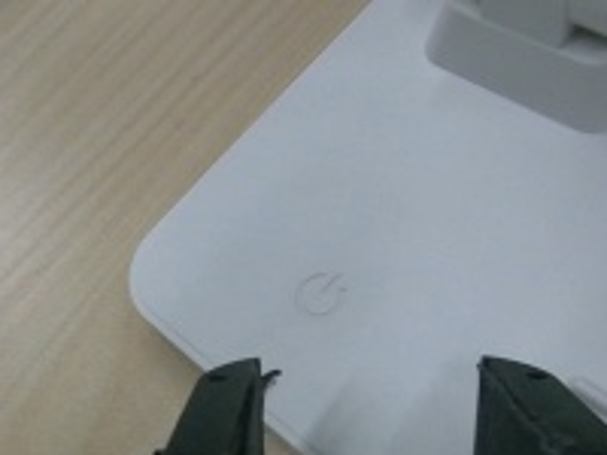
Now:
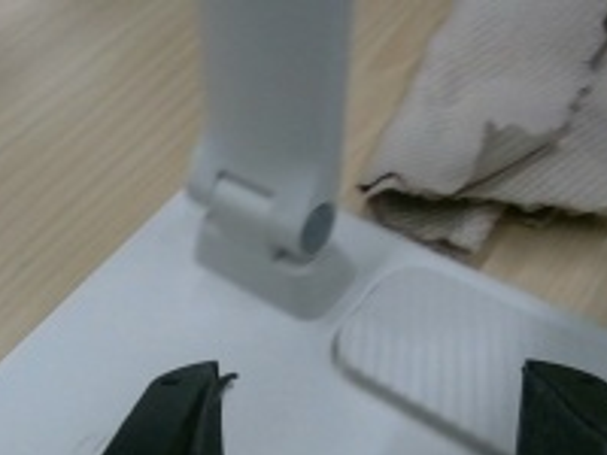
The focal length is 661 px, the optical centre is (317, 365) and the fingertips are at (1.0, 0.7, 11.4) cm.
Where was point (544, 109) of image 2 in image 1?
out of view
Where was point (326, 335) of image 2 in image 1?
out of view
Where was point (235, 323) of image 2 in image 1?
[490, 138]
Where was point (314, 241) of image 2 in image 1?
out of view
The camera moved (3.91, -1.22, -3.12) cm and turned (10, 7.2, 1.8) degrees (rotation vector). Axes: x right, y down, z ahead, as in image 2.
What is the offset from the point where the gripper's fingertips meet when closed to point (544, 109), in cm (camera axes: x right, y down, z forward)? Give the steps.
Same point in image 1: out of view, so can't triangulate
Estimated depth ≈ 22.1 cm
Right of the camera = (x - centre x) * depth / focal length = (544 - 317) * 22.1 / 661 = 7.6 cm
Down from the camera = (y - centre y) * depth / focal length = (109 - 365) * 22.1 / 661 = -8.6 cm
Offset = (right, down, depth) - fingertips = (7.6, -8.6, 22.1) - (1.0, 0.7, 11.4) = (6.6, -9.3, 10.7) cm
If I closed now, would that point be between the fingertips? no
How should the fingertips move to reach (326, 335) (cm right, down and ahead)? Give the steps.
Same point in image 1: out of view, so can't triangulate
Estimated depth ≈ 16.9 cm
Right of the camera = (x - centre x) * depth / focal length = (326 - 317) * 16.9 / 661 = 0.2 cm
Down from the camera = (y - centre y) * depth / focal length = (335 - 365) * 16.9 / 661 = -0.8 cm
Offset = (right, down, depth) - fingertips = (0.2, -0.8, 16.9) - (1.0, 0.7, 11.4) = (-0.8, -1.5, 5.5) cm
If I closed now, would that point be between the fingertips? no
